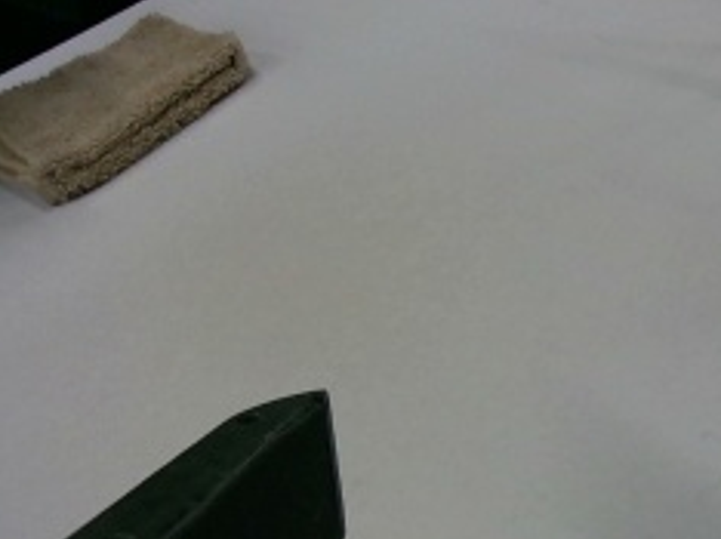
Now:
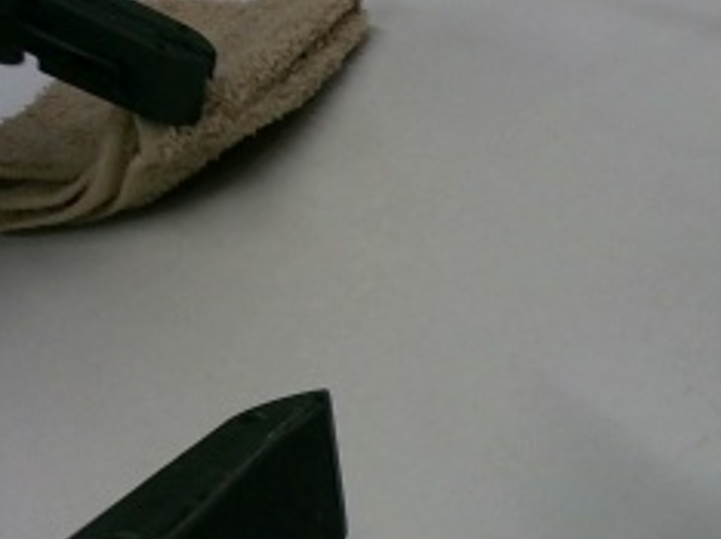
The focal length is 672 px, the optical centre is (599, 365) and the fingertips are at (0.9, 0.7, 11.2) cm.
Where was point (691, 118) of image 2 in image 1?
[704, 175]
